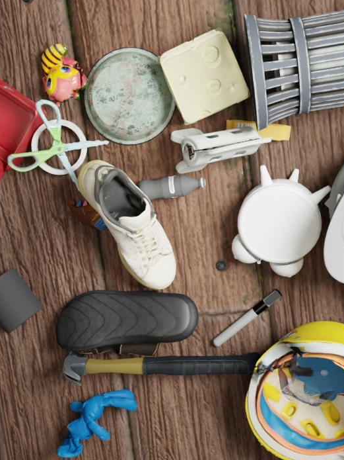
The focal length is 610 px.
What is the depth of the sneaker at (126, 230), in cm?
95.0
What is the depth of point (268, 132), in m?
0.943
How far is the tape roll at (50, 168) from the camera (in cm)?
102.3
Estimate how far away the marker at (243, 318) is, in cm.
100.8
